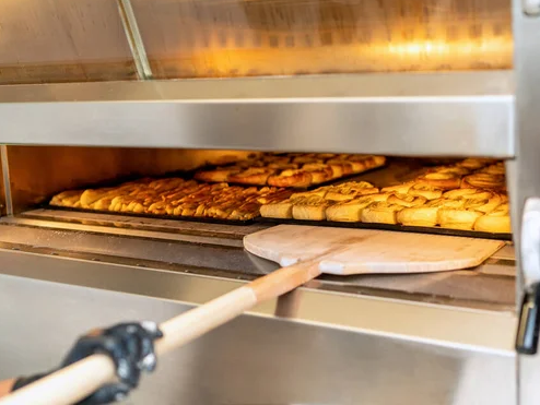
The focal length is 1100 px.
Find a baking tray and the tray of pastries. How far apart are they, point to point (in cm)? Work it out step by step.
Baking tray: at (390, 228), depth: about 181.4 cm
Tray of pastries: at (411, 202), depth: about 189.7 cm
Offset across the image: about 6.2 cm
Depth offset = 189.7 - 181.4 = 8.3 cm
Distance = sqrt(offset across the image^2 + depth offset^2) = sqrt(6.2^2 + 8.3^2) = 10.4 cm
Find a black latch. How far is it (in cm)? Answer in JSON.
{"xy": [530, 320], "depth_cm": 134.9}
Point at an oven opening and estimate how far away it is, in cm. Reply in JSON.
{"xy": [238, 206], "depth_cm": 201.3}
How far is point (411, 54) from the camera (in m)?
1.468
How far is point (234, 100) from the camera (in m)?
1.519
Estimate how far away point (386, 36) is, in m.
1.485
